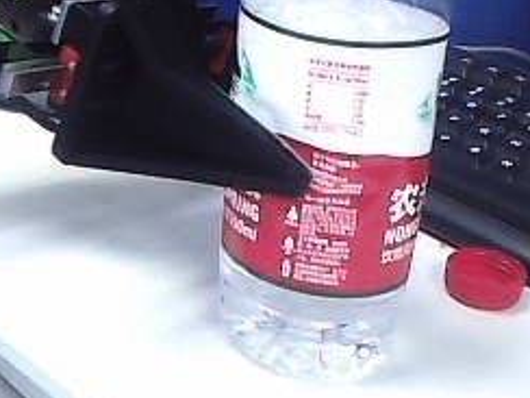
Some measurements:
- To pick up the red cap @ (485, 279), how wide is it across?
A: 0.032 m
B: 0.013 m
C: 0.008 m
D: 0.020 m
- A
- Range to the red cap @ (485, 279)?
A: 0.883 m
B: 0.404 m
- B
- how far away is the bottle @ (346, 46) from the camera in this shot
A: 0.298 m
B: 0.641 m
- A
